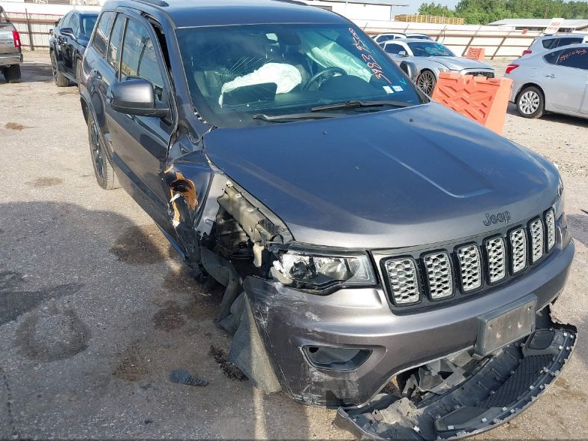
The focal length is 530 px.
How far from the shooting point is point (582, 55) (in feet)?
34.0

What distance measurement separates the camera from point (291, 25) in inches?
150

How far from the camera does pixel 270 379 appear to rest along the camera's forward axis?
2.51 metres

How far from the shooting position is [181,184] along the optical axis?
310cm

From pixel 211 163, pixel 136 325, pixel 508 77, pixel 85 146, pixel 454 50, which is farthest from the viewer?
pixel 454 50

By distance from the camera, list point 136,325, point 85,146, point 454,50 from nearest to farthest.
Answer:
point 136,325, point 85,146, point 454,50

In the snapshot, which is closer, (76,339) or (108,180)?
(76,339)

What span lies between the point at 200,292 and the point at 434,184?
2.04 metres

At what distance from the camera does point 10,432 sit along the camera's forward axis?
2555 mm

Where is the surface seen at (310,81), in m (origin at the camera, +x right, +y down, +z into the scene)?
(0.11, -0.93, 3.54)

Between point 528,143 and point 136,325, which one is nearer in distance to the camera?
point 136,325

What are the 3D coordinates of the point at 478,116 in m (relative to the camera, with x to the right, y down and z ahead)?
(2.93, -1.65, 8.38)

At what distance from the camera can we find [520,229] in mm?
2484

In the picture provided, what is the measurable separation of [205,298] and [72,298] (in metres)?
0.93

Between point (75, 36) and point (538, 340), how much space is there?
407 inches

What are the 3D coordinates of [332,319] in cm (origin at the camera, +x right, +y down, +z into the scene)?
(16, 41, 219)

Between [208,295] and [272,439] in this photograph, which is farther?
[208,295]

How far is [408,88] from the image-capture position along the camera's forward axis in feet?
12.6

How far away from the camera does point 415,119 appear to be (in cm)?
327

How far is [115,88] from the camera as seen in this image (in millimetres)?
3331

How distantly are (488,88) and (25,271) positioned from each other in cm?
697

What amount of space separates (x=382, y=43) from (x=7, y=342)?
15.0 metres

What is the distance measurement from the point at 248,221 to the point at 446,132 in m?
1.34
